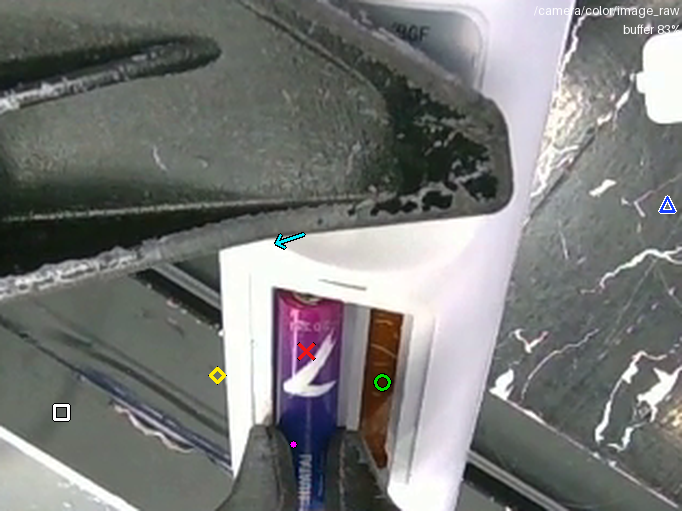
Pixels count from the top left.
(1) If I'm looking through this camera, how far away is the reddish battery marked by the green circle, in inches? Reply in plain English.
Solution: The z-distance from the camera to the reddish battery marked by the green circle is 5.2 inches.
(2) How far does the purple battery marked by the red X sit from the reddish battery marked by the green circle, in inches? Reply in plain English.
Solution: The distance of the reddish battery marked by the green circle from the purple battery marked by the red X is about 0.5 inches.
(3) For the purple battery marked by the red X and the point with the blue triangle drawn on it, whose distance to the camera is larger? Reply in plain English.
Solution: For the purple battery marked by the red X versus the point with the blue triangle drawn on it, the deeper object is the point with the blue triangle drawn on it.
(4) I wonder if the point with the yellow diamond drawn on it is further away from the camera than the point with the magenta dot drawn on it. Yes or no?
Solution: yes
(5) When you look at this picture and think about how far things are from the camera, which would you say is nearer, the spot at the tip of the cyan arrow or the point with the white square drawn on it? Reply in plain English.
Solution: Between the spot at the tip of the cyan arrow and the point with the white square drawn on it, the one more in the foreground is the spot at the tip of the cyan arrow.
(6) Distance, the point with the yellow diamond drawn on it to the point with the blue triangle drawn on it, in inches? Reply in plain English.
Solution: The segment joining the point with the yellow diamond drawn on it and the point with the blue triangle drawn on it has a length of 7.5 inches.
